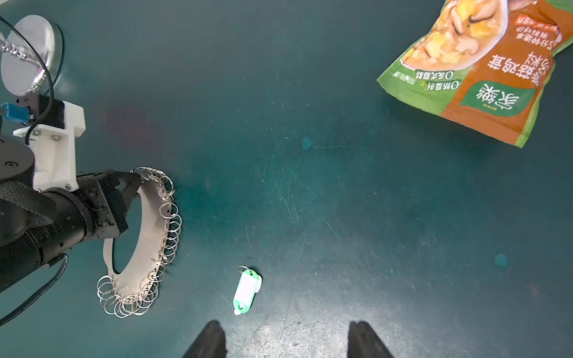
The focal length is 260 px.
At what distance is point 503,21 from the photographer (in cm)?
24.6

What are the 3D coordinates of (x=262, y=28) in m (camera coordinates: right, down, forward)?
(-0.032, -0.186, 0.358)

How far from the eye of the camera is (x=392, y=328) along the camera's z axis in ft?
0.84

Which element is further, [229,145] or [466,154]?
[229,145]

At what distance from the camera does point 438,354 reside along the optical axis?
0.24 m

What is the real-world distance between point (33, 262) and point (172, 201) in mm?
160

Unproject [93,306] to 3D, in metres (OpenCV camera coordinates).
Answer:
(-0.295, 0.181, 0.396)

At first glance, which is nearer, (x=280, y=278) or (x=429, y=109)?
(x=429, y=109)

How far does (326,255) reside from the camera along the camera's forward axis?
288 millimetres

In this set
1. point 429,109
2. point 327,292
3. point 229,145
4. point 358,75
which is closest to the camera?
point 429,109

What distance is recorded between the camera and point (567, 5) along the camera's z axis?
0.763 feet

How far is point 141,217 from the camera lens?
1.264 ft

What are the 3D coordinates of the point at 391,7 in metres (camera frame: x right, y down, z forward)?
(0.118, -0.179, 0.304)

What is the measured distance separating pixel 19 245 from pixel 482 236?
40.1 centimetres

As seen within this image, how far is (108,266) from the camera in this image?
0.39 metres

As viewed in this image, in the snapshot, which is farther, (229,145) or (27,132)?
(229,145)

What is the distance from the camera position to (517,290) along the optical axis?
230 millimetres

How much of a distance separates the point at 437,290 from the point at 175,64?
1.415ft

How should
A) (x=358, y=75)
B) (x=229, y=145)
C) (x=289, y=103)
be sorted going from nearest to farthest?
(x=358, y=75)
(x=289, y=103)
(x=229, y=145)

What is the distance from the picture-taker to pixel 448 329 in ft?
0.80

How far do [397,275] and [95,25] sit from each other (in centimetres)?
61.5

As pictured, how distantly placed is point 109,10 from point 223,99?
31.1 centimetres

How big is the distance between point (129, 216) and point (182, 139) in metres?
0.14
